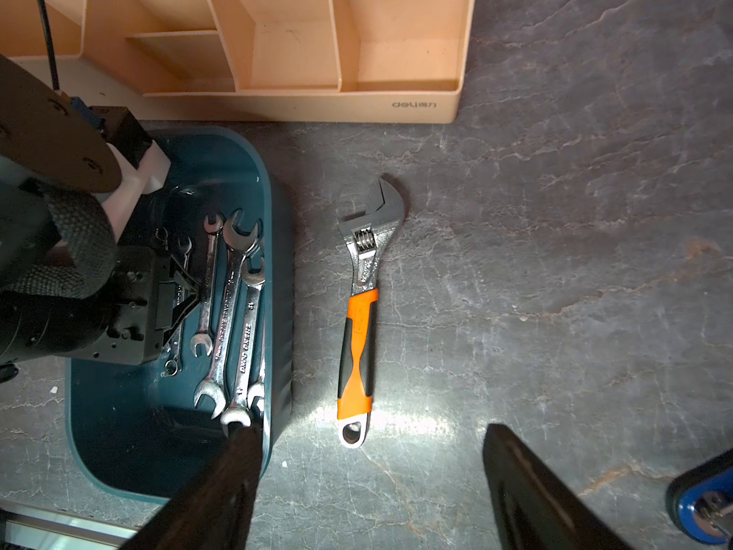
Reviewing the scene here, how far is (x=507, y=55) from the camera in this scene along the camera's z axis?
24.5 centimetres

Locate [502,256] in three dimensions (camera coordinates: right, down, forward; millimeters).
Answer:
(108, -14, 244)

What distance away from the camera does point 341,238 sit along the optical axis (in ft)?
0.876

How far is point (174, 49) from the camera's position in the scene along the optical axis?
0.769 ft

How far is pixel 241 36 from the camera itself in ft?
0.748

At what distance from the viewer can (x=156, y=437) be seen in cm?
27.8

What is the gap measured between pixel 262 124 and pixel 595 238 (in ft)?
0.959

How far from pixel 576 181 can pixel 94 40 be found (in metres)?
0.355

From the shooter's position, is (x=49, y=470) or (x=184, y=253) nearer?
(x=184, y=253)

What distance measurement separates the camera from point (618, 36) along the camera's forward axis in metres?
0.231

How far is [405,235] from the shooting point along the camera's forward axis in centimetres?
25.8

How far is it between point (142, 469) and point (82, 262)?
201 mm

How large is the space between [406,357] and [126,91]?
0.299 meters

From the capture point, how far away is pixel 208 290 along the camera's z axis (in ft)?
0.933

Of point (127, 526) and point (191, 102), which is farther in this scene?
point (127, 526)

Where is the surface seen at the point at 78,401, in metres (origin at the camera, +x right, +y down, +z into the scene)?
(-0.221, 0.090, 0.239)

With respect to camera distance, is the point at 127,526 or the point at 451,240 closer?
the point at 451,240

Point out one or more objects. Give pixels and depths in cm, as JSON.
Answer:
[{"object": "storage box", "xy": [124, 428], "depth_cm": 26.7}, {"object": "orange-handled adjustable wrench", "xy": [358, 329], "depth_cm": 25.0}, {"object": "table", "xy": [599, 238], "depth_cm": 23.3}]
